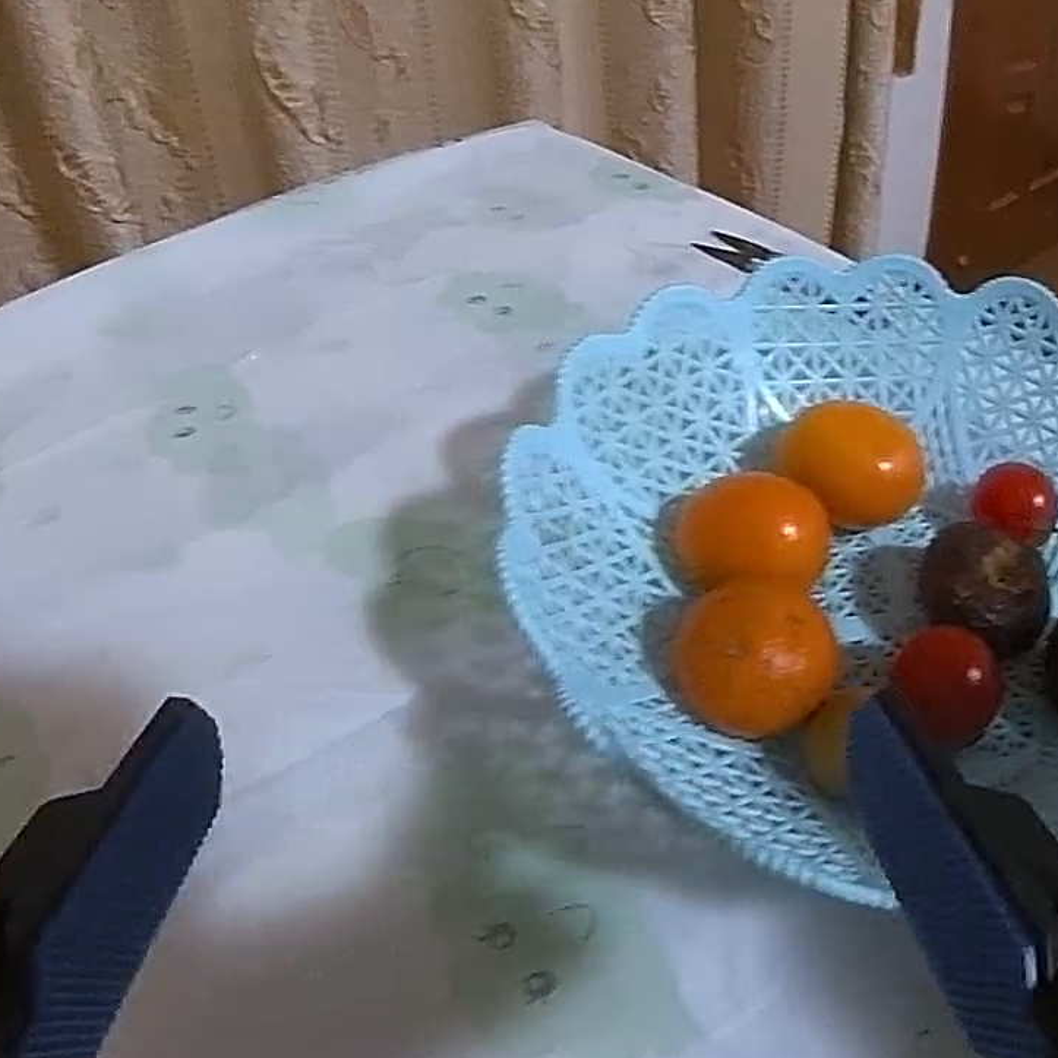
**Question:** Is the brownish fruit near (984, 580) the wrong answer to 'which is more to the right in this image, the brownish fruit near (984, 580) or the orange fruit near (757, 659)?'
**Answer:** no

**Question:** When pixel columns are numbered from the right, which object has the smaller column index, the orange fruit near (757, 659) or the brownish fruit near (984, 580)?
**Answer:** the brownish fruit

